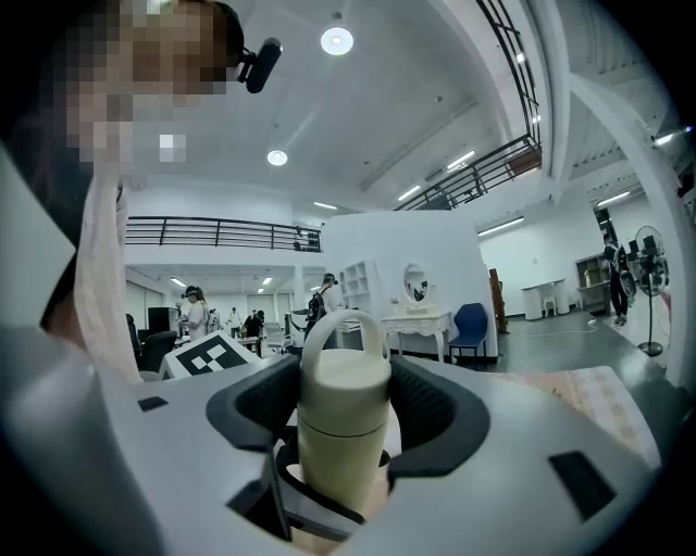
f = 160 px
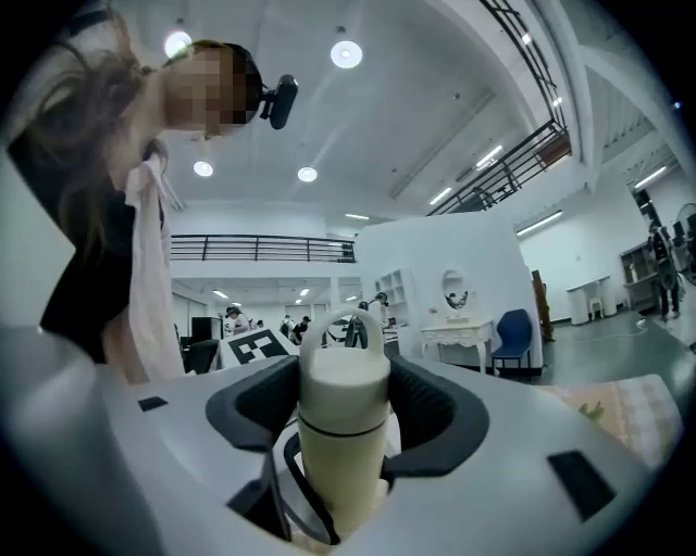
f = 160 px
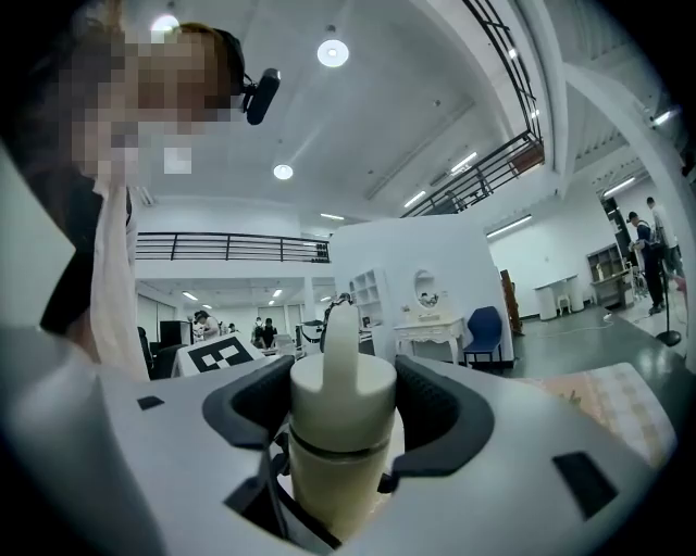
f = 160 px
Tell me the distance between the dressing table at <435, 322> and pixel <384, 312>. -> 1.02 metres
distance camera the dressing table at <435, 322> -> 1.98 metres
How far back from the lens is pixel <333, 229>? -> 7.89 metres
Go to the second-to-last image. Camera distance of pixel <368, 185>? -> 5.92 metres
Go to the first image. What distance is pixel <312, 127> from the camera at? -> 3.67 metres
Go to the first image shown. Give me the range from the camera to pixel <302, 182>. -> 5.72 metres
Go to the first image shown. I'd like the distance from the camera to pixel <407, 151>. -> 4.71 metres
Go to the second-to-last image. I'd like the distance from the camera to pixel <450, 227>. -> 2.29 metres
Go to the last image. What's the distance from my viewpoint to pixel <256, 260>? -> 4.16 metres
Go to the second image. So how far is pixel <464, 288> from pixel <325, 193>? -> 5.75 metres
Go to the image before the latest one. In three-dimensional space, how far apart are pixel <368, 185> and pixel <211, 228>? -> 5.81 metres
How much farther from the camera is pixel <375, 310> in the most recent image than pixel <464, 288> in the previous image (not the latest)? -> 1.16 metres
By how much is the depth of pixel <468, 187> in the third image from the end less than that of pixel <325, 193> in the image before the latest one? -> 2.76 metres
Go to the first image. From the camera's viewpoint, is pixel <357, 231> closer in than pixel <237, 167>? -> Yes
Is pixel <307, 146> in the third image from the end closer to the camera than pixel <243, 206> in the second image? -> Yes
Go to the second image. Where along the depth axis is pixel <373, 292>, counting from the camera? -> 4.14 metres
